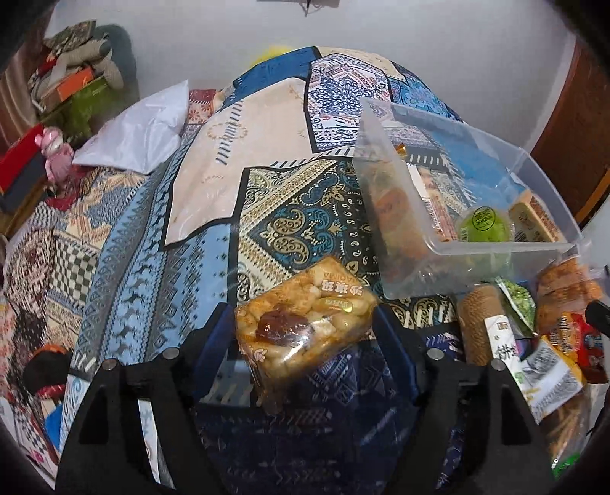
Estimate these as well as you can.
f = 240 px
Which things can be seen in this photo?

A packaged snack between black gripper fingers, a clear plastic bin, assorted packaged foods, a patterned cloth, a white bag and a pink toy are in view.

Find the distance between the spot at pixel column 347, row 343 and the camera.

11.8 centimetres

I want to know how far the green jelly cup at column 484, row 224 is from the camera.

14.4 centimetres

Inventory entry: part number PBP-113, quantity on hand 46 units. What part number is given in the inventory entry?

PBP-113

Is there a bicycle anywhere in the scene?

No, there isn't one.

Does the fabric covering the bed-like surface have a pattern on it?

Yes, the fabric is covered in a patchwork of varied patterns.

